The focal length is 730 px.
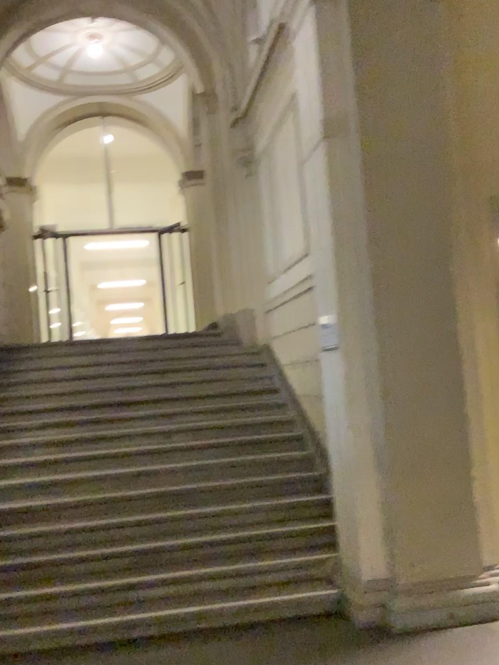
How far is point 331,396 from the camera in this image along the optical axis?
4803 millimetres

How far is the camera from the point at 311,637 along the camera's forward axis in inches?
170

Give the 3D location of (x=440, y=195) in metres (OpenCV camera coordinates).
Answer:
(1.23, -0.89, 4.70)

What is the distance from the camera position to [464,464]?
458 cm

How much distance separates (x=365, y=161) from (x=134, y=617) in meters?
3.25

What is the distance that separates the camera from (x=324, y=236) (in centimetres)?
471

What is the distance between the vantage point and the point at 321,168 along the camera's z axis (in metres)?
4.74

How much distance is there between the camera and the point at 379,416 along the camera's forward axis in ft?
14.8

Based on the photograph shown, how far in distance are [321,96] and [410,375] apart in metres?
1.93

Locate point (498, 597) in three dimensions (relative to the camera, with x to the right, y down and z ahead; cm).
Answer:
(153, 162, 446)

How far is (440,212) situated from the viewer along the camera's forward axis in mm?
4684

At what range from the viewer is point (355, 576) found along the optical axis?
4592mm

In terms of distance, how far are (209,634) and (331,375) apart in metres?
1.80

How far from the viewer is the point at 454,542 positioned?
4.53 metres

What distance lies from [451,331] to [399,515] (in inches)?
47.2

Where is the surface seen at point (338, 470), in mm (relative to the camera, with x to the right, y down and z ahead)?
(586, 913, 4781)

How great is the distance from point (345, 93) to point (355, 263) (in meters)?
1.12
